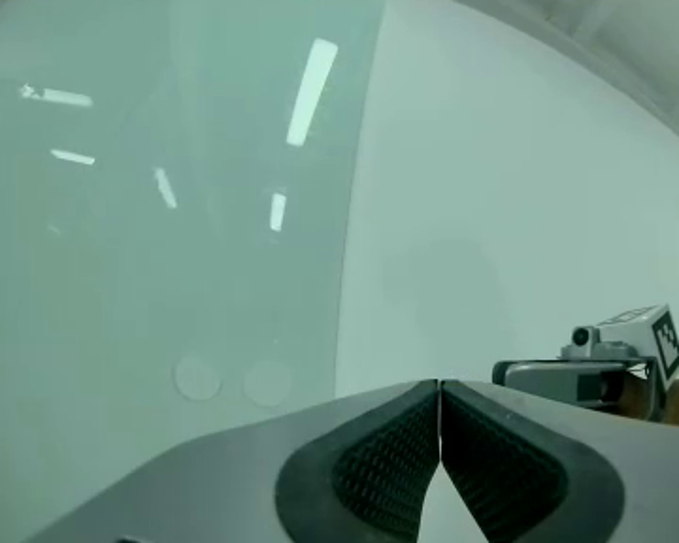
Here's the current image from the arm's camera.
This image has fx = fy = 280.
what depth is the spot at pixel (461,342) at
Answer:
51.1 cm.
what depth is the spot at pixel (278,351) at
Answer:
50.4 cm.
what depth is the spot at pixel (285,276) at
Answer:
53.8 cm.
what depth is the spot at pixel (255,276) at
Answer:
53.4 cm.
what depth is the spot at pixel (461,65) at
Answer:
68.6 cm.
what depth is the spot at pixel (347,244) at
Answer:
56.0 cm.
